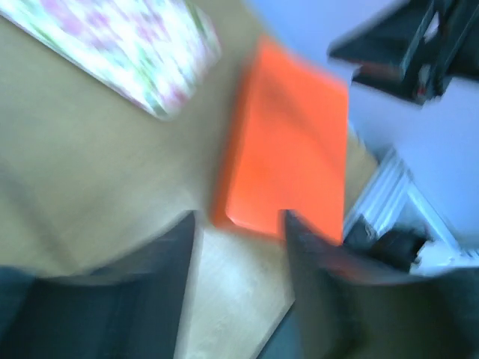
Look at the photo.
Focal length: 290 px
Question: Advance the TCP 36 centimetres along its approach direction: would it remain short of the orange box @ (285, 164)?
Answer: no

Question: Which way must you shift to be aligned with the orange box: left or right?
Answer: right

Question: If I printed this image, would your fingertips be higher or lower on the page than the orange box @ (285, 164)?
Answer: lower

